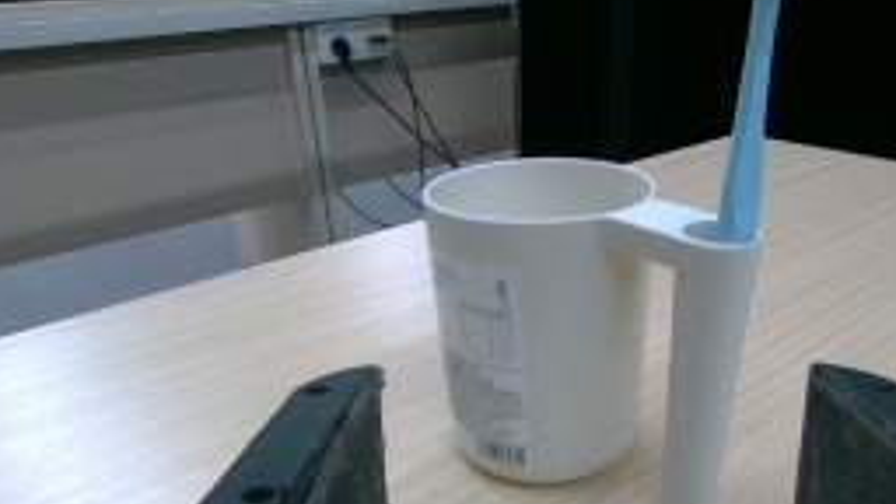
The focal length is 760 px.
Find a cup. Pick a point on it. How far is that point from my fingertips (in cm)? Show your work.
Where the fingertips would meet: at (600, 414), depth ≈ 11.4 cm
Cup: at (554, 229), depth ≈ 21.3 cm
Ahead = object depth − fingertip depth = 21.3 − 11.4 = 9.9 cm
Right of the fingertips ≈ -0.4 cm
Down from the fingertips ≈ -4.5 cm
Distance = √(ahead² + right² + down²) = √(9.9² + (-0.4)² + (-4.5)²) = 10.9 cm
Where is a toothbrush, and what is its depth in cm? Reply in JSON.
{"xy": [743, 187], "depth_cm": 19.7}
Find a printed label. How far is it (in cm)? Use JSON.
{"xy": [481, 334], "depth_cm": 23.5}
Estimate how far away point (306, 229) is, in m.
1.784
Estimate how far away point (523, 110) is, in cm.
151.8
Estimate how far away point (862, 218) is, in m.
0.514
